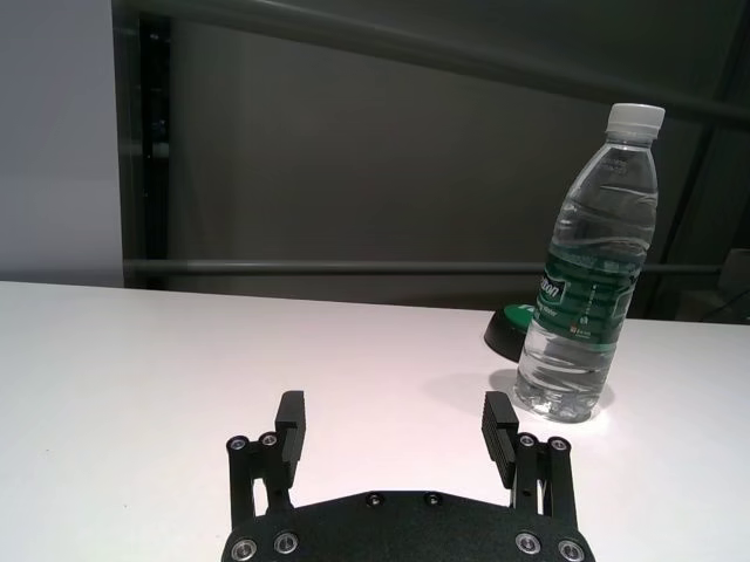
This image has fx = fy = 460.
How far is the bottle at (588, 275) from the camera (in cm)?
29.8
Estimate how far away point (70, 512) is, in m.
0.204
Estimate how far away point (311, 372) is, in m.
0.346
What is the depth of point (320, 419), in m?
0.293
